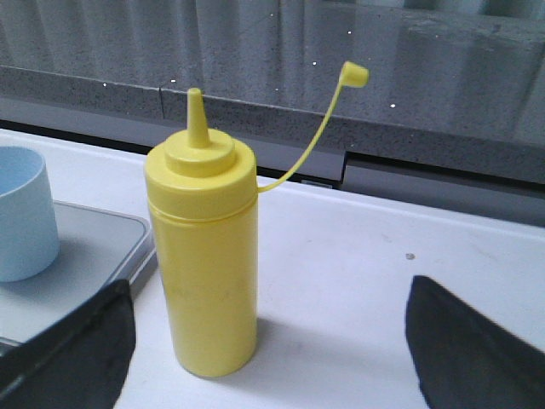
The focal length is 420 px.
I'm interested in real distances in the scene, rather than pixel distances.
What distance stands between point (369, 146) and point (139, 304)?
0.911 feet

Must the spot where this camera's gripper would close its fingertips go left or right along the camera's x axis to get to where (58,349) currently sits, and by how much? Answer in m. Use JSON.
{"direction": "left", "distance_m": 0.042}

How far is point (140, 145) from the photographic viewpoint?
1.840 feet

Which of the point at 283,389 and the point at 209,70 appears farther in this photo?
the point at 209,70

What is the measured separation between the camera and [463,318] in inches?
3.54

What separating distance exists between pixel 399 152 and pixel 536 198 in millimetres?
153

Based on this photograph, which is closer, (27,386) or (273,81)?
(27,386)

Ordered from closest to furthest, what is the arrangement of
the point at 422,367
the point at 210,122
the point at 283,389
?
1. the point at 422,367
2. the point at 283,389
3. the point at 210,122

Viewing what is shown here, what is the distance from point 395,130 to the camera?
433mm

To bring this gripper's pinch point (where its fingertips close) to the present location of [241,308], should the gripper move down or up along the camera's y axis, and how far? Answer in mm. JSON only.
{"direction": "down", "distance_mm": 43}

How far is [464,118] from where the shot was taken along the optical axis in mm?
449

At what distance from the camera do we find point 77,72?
526 millimetres

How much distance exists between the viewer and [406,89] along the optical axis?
0.52 meters

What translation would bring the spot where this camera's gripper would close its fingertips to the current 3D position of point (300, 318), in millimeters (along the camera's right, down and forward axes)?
(22, 70, 229)

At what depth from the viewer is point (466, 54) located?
0.65 metres

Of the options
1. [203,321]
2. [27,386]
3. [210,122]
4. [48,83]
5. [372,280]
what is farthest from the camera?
[48,83]

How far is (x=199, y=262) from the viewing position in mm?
239

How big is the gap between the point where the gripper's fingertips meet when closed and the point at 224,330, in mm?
174

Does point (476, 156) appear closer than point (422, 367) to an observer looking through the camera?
No

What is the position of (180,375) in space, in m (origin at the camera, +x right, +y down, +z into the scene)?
(-0.064, 0.129, 0.302)

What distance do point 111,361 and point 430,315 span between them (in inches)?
3.02

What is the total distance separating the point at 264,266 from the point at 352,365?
12.1 cm

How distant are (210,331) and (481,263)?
275 millimetres

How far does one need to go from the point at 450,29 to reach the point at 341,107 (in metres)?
0.46

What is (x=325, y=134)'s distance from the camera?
45.7 centimetres

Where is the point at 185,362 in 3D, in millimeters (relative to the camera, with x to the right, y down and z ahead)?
(-60, 118, 298)

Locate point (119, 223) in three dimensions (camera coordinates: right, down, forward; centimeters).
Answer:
(-13.7, 2.6, 38.4)
